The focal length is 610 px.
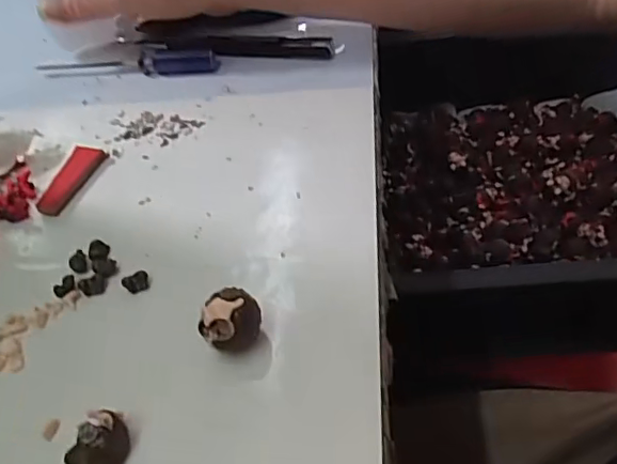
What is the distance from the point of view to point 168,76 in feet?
1.317

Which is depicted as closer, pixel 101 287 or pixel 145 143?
pixel 101 287

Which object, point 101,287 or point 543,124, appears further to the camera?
point 543,124

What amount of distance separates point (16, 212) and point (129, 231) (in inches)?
2.66

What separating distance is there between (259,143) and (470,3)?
14.0cm

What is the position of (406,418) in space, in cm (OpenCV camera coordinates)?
(7.7, 14.7, 47.8)

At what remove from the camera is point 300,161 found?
32.1cm

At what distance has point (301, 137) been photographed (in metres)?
0.338

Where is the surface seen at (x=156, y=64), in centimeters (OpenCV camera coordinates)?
(-10.0, -11.0, 39.9)

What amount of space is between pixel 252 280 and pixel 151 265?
0.050 m

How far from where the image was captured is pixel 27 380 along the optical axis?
0.254 metres

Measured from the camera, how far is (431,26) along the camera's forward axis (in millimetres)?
356

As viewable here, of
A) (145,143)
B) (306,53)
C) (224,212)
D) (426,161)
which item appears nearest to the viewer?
(224,212)

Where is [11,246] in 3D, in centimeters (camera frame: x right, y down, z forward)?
(-15.2, 0.7, 30.9)

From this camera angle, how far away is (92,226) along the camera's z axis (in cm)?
30.9

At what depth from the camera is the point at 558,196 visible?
625 millimetres

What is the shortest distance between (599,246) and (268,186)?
1.389 ft

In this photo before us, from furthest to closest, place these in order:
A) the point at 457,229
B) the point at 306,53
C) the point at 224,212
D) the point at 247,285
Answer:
the point at 457,229
the point at 306,53
the point at 224,212
the point at 247,285

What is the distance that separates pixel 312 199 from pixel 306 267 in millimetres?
42

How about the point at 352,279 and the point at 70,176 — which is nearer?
the point at 352,279

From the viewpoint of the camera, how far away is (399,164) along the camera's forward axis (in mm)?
720

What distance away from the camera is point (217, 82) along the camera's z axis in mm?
396

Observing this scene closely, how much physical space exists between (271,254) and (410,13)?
169mm
